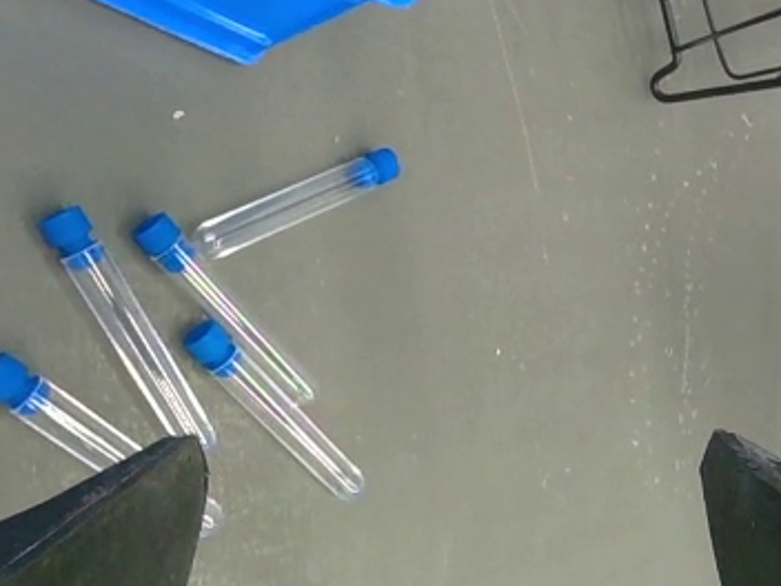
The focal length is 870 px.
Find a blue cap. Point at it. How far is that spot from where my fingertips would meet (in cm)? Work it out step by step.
Where the fingertips would meet: at (449, 457), depth ≈ 14.9 cm
Blue cap: at (207, 342), depth ≈ 28.1 cm
Ahead = object depth − fingertip depth = 28.1 − 14.9 = 13.2 cm
Right of the fingertips ≈ -7.8 cm
Down from the fingertips ≈ -2.0 cm
Total distance = √(ahead² + right² + down²) = √(13.2² + (-7.8)² + (-2.0)²) = 15.5 cm
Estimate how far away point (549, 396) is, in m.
0.407
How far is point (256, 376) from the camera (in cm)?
30.2
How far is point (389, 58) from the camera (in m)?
0.343
